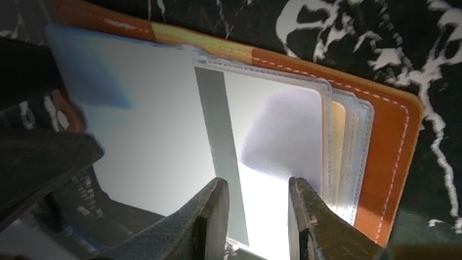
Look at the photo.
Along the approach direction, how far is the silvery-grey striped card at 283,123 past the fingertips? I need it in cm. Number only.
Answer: 1.3
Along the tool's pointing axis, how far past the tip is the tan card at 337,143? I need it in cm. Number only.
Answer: 0.5
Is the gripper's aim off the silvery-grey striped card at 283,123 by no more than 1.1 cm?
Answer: no
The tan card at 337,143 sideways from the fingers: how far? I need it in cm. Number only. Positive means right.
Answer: 2.7
